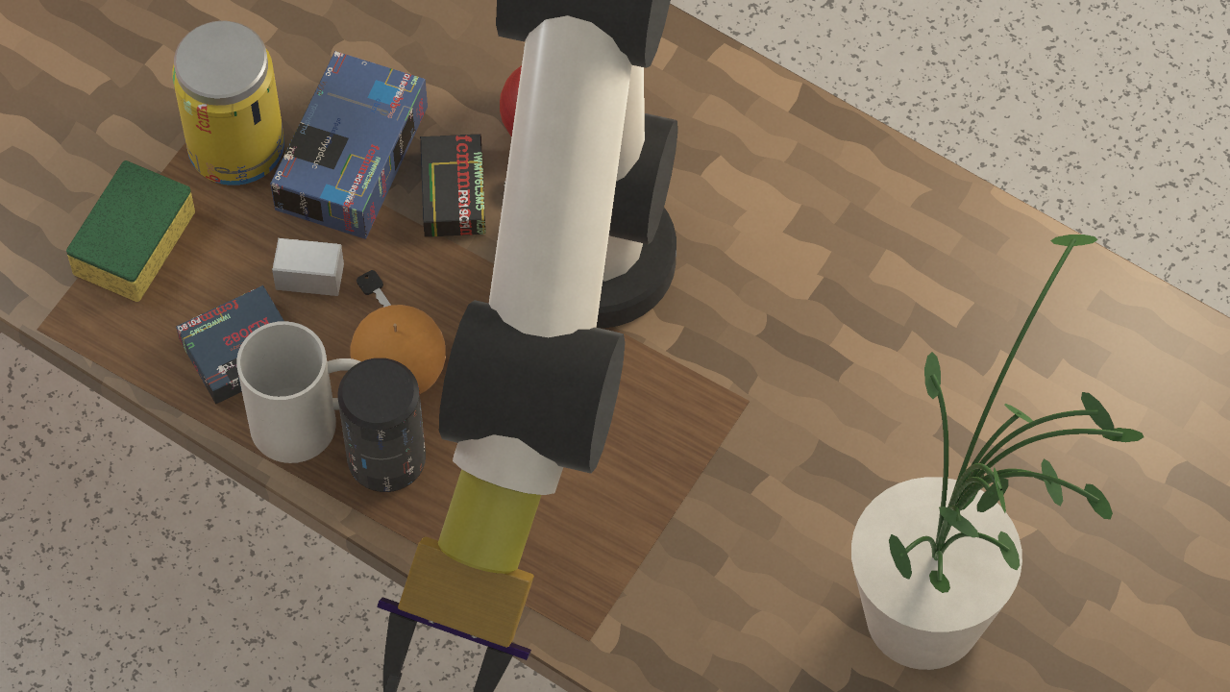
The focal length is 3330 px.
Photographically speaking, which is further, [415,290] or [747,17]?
[747,17]

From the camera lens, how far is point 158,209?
287.1 centimetres

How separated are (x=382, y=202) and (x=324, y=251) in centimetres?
9.1

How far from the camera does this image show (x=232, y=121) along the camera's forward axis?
283.5 cm

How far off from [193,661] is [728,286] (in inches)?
33.98

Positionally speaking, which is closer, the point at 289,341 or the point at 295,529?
the point at 289,341

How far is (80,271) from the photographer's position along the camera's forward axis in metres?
2.872

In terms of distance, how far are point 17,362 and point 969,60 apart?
112.5cm

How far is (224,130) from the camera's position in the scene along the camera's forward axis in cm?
284.5

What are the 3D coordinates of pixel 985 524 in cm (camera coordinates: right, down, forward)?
(29.4, 14.1, 264.0)

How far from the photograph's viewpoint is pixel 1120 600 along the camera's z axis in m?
2.742

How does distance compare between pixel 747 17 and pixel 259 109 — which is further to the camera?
pixel 747 17

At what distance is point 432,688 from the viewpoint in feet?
11.261

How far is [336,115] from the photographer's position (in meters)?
2.911

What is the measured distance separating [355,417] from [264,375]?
0.468 feet

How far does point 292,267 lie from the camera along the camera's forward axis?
2849 millimetres

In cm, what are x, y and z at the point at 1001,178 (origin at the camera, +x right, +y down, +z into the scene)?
(43.3, -18.8, 373.0)
